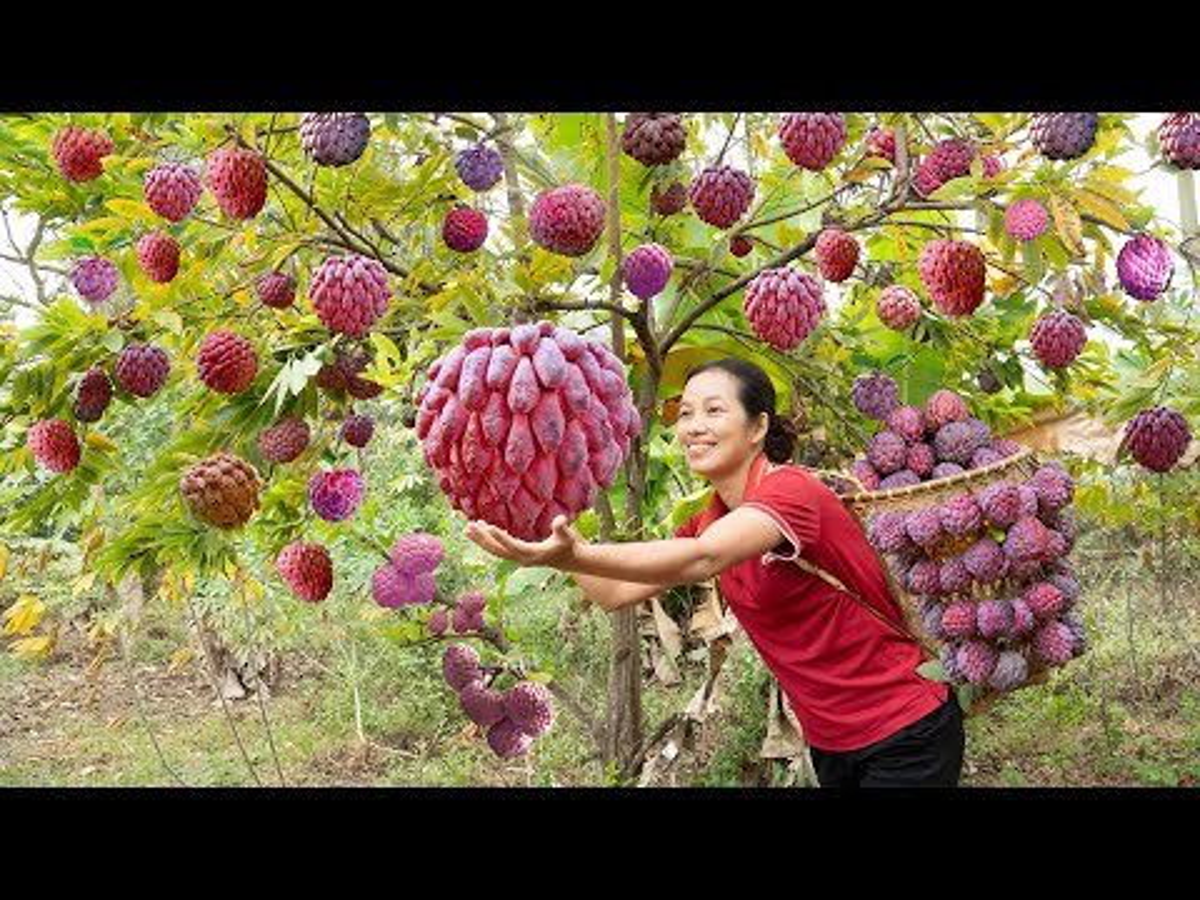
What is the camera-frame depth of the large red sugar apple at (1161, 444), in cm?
150.2
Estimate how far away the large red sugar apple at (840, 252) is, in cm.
156.4
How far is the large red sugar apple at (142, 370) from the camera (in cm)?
160.9
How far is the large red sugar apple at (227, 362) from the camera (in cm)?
156.0
